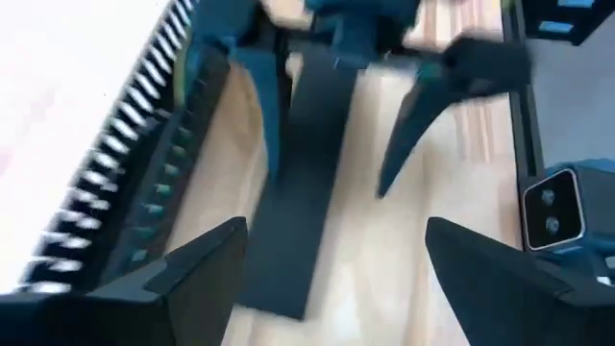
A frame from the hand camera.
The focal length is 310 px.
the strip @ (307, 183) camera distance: 9.8in.
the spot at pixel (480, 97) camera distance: 7.2in.
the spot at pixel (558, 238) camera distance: 7.2in.
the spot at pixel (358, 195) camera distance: 9.7in.
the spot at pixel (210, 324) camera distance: 3.0in.
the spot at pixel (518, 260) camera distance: 2.8in.
